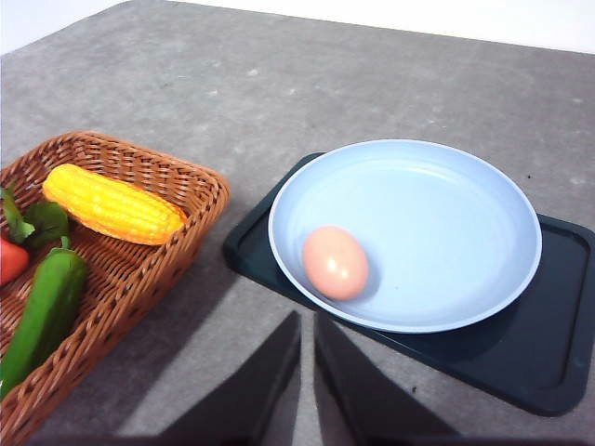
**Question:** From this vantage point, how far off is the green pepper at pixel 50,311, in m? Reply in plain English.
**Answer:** The z-distance from the camera to the green pepper at pixel 50,311 is 0.268 m.

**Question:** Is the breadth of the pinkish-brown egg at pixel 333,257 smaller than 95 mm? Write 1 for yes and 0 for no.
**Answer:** 1

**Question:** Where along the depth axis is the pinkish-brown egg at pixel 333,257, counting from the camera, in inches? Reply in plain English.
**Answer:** Looking through the camera, the pinkish-brown egg at pixel 333,257 is about 11.2 in away.

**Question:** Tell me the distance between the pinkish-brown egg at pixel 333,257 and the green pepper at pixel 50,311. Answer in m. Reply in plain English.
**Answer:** The pinkish-brown egg at pixel 333,257 and the green pepper at pixel 50,311 sit about 0.184 m from each other.

